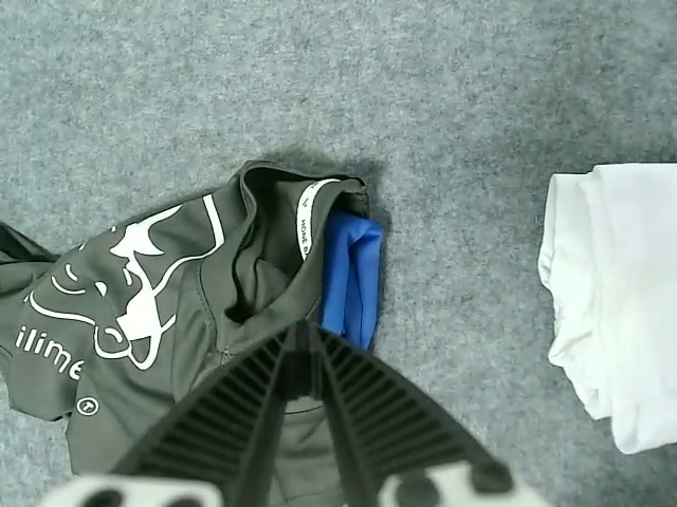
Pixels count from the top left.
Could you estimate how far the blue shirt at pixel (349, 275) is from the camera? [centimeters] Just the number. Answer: 26.3
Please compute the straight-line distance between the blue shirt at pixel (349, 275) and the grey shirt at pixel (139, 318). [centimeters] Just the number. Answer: 11.9
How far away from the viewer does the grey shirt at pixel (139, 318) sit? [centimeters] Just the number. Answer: 26.5
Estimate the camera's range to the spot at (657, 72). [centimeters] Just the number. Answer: 26.0
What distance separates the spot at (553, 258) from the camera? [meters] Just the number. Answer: 0.259
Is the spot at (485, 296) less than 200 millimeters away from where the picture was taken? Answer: nope
